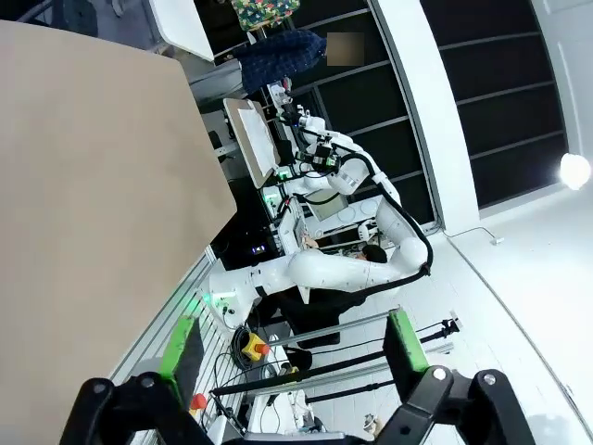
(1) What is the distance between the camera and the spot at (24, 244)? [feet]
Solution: Roughly 1.1 feet.
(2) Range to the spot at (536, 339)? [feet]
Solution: Roughly 7.0 feet.
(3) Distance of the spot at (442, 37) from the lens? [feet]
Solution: Roughly 12.2 feet.
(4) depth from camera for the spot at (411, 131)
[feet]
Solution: Roughly 14.7 feet.
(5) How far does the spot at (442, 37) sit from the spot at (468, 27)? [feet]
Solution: Roughly 1.5 feet.
